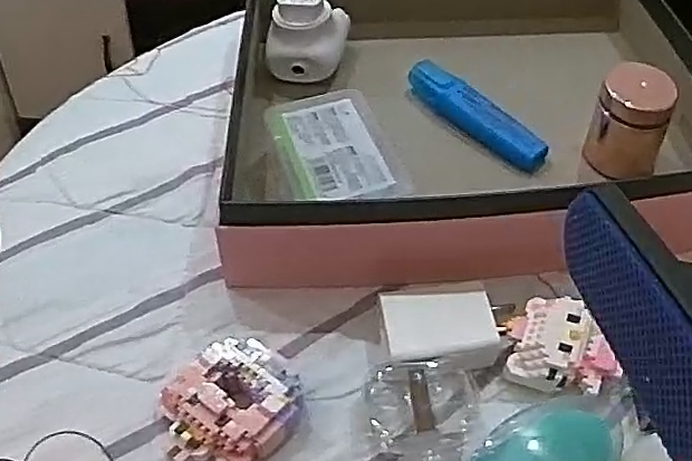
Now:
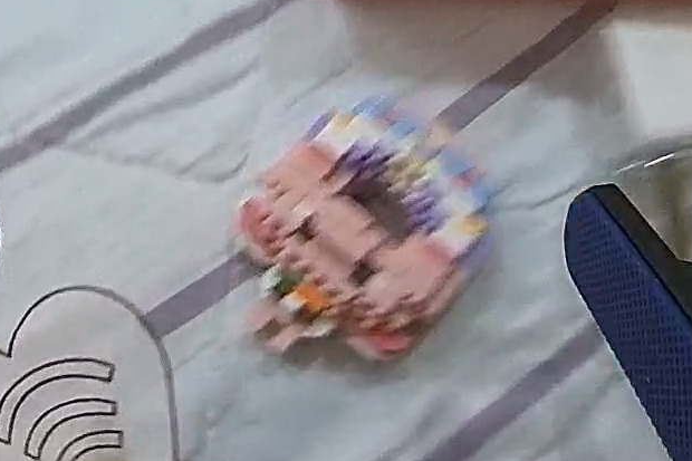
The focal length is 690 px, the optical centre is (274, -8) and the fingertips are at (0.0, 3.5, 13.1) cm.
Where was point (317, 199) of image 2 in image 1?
[200, 384]
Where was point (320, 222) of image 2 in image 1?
[201, 395]
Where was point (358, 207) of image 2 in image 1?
[222, 388]
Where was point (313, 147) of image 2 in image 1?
[200, 359]
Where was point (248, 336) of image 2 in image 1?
[163, 458]
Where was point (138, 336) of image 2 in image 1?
[101, 458]
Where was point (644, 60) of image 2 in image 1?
[402, 314]
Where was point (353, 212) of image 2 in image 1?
[219, 390]
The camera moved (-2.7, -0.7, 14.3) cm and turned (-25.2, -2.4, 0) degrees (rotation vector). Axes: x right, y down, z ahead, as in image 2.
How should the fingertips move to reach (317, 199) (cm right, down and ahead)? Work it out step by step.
Match in image 1: (200, 384)
Lens distortion: too large to triangulate
Depth by eye ≈ 14.5 cm
Right of the camera ≈ 0.9 cm
Down from the camera ≈ 4.5 cm
From the fingertips = (right, down, depth) − fingertips = (0.9, 4.5, 14.5) − (0.0, 3.5, 13.1) = (0.9, 1.0, 1.4) cm
Would the fingertips close on that exact spot? maybe
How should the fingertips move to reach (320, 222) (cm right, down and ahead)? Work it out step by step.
Match in image 1: (201, 395)
Lens distortion: too large to triangulate
Depth by eye ≈ 14.2 cm
Right of the camera ≈ 1.0 cm
Down from the camera ≈ 4.9 cm
From the fingertips = (right, down, depth) − fingertips = (1.0, 4.9, 14.2) − (0.0, 3.5, 13.1) = (1.0, 1.4, 1.1) cm
Would the fingertips close on that exact spot? maybe
